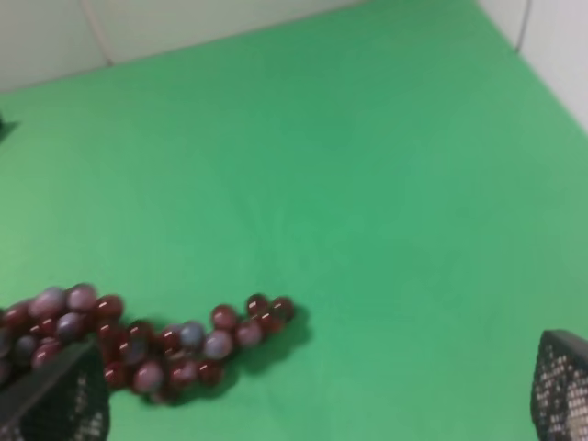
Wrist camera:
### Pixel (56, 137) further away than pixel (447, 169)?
yes

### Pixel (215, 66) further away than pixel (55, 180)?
yes

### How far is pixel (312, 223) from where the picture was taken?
44.1 centimeters or so.

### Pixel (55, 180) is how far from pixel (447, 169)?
Estimated: 34.9 centimeters.

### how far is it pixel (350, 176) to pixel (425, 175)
About 6.1 centimeters apart.

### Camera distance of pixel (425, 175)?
About 45.7 centimeters from the camera.

